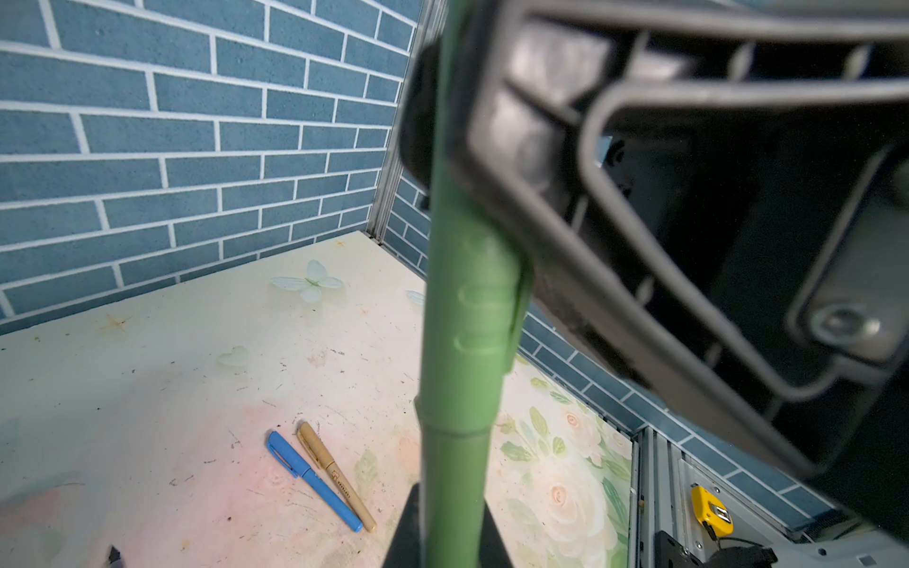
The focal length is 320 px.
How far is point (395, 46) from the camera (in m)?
0.53
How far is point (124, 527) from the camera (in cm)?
26.7
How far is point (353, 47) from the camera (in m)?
0.47
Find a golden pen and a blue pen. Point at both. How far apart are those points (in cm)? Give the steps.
Golden pen: at (307, 436), depth ≈ 36.5 cm
Blue pen: at (285, 454), depth ≈ 34.3 cm
Difference across the image ≈ 1.7 cm
Depth difference = 36.5 − 34.3 = 2.2 cm
Total distance = √(difference across the image² + depth difference²) = √(1.7² + 2.2²) = 2.8 cm
